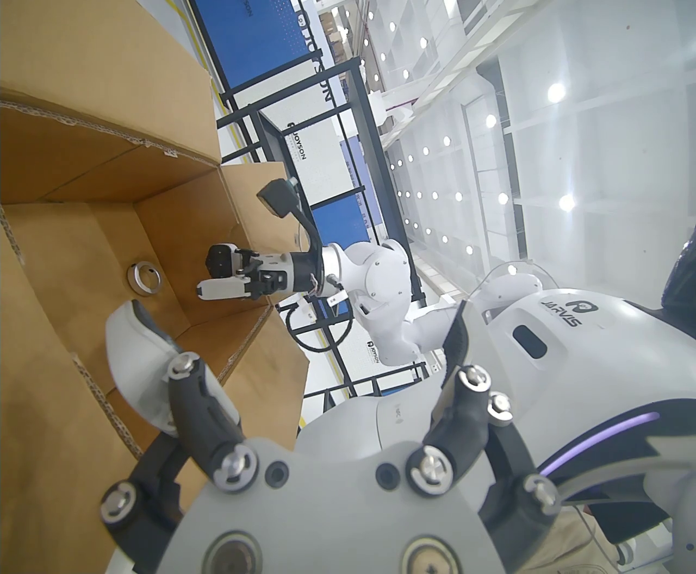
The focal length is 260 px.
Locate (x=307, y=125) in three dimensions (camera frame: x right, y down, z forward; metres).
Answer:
(-0.110, -0.719, 1.108)

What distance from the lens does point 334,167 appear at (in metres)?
2.883

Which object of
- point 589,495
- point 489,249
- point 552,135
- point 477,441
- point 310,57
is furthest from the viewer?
point 489,249

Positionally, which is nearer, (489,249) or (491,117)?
(491,117)

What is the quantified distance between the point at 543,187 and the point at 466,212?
5.334 ft

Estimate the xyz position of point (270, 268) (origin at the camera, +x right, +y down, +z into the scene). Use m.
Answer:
(-0.077, -0.029, 0.322)

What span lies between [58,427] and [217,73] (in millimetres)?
3473

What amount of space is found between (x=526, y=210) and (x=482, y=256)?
1333 mm

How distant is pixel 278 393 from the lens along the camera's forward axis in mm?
330

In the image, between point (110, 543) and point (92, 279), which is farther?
point (92, 279)

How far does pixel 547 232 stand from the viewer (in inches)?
181.36

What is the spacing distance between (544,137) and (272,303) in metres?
5.753

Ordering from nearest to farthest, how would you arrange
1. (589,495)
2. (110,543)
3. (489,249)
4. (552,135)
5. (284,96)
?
(110,543) < (589,495) < (284,96) < (552,135) < (489,249)

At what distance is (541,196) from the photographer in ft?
14.620

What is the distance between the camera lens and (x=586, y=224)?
160.53 inches

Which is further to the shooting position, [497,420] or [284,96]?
[284,96]

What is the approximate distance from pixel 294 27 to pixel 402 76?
4.105 m

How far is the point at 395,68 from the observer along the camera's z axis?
5314mm

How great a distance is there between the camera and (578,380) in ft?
0.899

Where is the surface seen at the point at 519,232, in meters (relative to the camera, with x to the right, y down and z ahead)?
(3.713, -1.179, 5.063)

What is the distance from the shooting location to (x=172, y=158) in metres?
0.285

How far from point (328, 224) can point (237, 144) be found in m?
1.303

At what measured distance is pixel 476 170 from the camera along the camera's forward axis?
533.8cm
